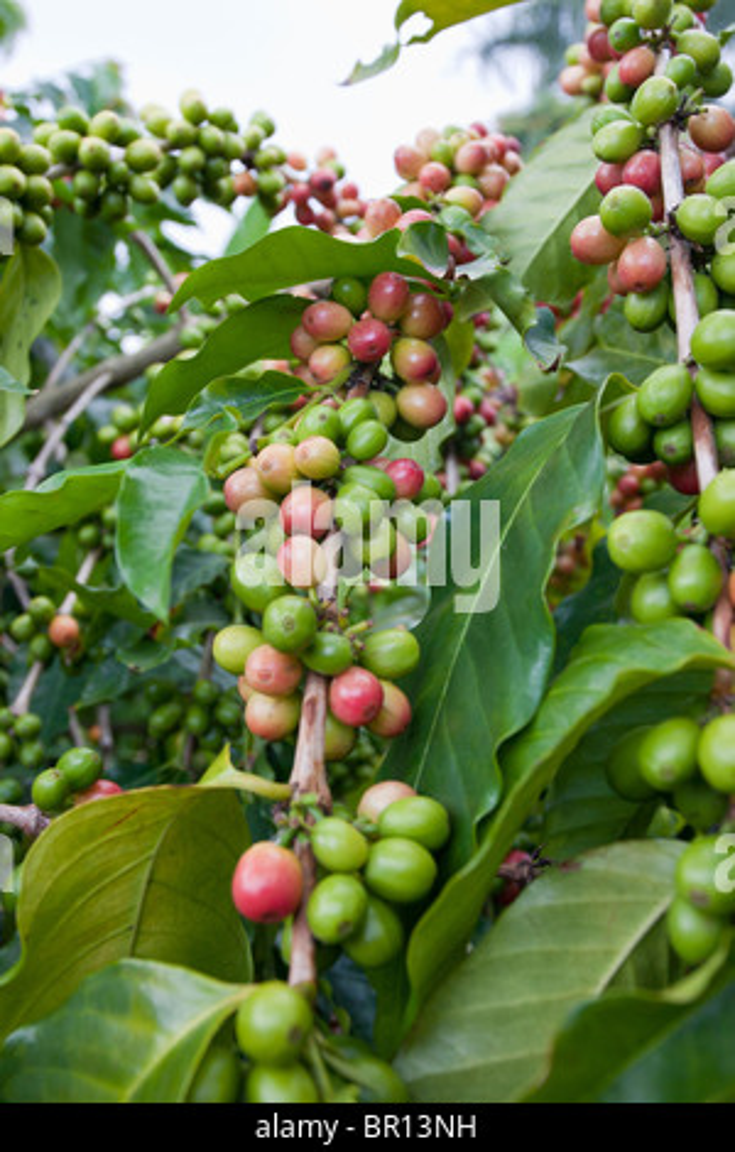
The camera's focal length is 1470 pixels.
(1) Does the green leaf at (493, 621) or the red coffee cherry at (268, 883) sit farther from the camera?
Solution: the green leaf
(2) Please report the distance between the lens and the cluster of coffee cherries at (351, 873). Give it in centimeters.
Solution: 28 cm
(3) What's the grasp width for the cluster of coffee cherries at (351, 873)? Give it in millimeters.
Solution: 42 mm
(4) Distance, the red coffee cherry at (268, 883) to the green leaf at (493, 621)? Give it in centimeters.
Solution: 8 cm
